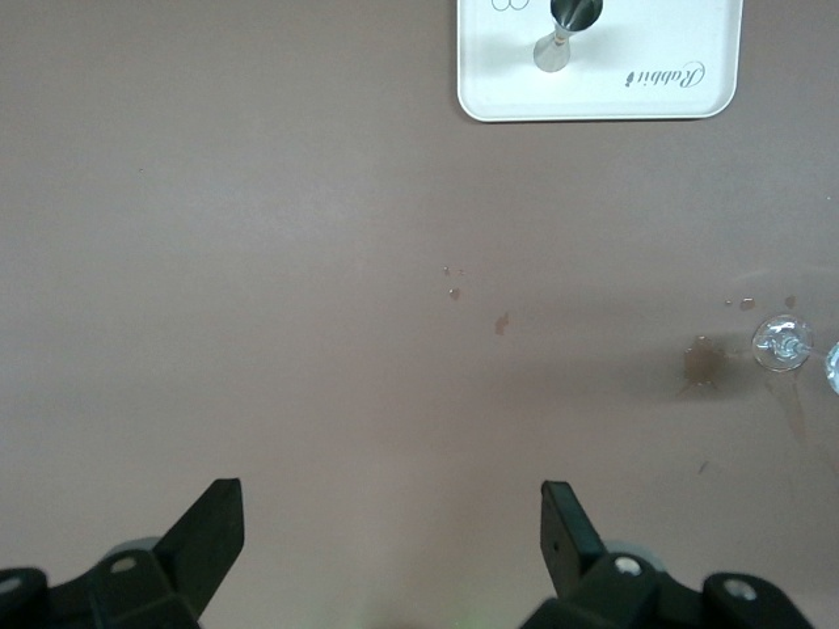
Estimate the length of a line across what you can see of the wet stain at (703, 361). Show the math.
Actual span ≈ 6.1 cm
Edges: (700, 386), (707, 337)
Span in pixels = sqrt((707 - 700)^2 + (386 - 337)^2) = 49 px
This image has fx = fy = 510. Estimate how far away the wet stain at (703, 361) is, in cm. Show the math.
Distance from the camera = focal length * actual span / span in pixels = 510 * 6.1 / 49 = 63.5 cm
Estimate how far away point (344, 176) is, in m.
0.598
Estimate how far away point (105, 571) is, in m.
0.103
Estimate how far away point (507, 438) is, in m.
0.638
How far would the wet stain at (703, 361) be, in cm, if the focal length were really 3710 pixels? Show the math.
Distance from the camera = focal length * actual span / span in pixels = 3710 * 6.1 / 49 = 461.9 cm
